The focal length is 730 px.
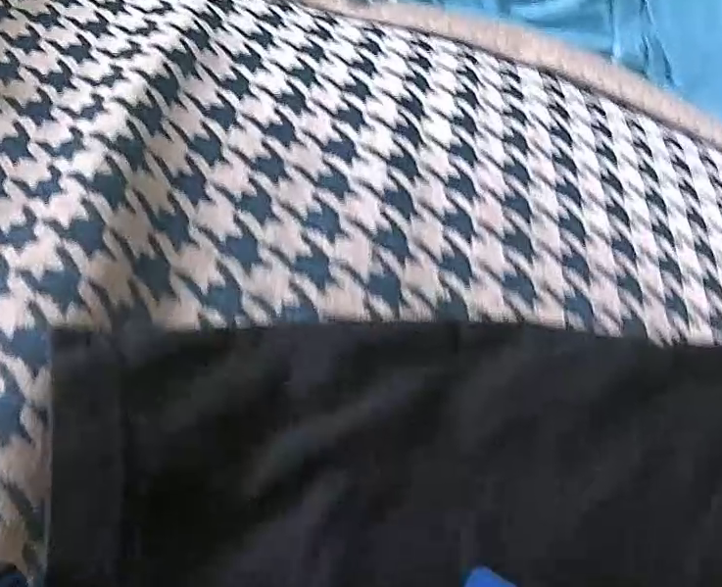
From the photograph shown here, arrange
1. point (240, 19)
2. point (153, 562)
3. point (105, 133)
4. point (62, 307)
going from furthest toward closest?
point (240, 19)
point (105, 133)
point (62, 307)
point (153, 562)

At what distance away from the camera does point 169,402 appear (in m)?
0.181

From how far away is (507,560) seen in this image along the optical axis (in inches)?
7.31

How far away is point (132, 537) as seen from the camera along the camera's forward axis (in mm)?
158

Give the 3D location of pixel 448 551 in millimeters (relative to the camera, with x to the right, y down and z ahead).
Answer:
(24, 66, 183)

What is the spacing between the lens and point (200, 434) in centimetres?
18.0

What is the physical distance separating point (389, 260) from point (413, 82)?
11.7 centimetres

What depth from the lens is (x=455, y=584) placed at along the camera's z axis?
17.7 cm

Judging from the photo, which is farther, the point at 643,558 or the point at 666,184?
the point at 666,184

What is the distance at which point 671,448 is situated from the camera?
0.744 feet

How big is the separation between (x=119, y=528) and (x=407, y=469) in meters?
0.078

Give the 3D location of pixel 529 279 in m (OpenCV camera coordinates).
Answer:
(0.062, -0.006, 0.265)

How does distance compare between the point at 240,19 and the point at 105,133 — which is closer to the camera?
the point at 105,133

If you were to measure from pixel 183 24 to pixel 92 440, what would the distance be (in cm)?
21.0

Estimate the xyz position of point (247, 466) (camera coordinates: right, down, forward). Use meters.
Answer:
(-0.029, 0.044, 0.181)

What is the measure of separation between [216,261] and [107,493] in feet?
0.308

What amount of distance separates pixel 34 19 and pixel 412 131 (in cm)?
17.8

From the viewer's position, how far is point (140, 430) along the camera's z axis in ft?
0.566

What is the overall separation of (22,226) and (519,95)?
243 mm

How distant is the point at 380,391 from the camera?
0.674ft

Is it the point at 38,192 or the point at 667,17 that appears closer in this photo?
the point at 38,192

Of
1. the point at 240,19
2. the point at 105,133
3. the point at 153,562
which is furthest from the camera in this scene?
the point at 240,19

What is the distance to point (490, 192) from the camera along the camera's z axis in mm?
292
